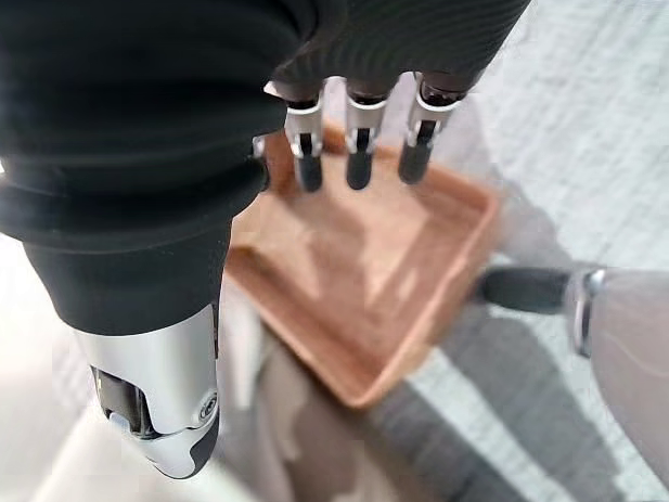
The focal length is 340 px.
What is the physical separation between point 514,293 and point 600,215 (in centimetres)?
15.3

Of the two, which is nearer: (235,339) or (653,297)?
(653,297)

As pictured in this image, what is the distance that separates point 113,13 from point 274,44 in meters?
0.028

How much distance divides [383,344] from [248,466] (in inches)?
8.51

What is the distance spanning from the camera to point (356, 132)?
152mm

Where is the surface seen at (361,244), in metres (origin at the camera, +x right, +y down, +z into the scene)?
(0.042, -0.010, 0.503)

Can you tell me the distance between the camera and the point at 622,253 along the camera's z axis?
46.9 cm

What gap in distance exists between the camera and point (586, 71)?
530 mm

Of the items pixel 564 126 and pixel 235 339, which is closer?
pixel 235 339

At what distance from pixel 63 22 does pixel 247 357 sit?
0.406 metres

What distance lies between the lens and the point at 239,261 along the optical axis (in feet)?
1.811

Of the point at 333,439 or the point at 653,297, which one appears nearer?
the point at 653,297

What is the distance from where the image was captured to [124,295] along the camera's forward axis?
0.046m

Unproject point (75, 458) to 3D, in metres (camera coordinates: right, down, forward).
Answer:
(-0.262, 0.209, 0.318)

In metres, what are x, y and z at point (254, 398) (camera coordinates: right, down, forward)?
(-0.094, 0.175, 0.389)

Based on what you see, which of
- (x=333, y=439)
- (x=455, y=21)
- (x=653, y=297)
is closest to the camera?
(x=455, y=21)

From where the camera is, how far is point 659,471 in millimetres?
148

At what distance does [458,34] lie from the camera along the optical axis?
0.098 meters

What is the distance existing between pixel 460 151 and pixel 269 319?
41.8 centimetres

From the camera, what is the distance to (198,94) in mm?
50

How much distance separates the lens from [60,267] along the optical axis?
4.4 cm

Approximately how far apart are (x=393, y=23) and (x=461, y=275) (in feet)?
1.028

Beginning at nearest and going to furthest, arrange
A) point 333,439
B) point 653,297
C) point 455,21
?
point 455,21
point 653,297
point 333,439
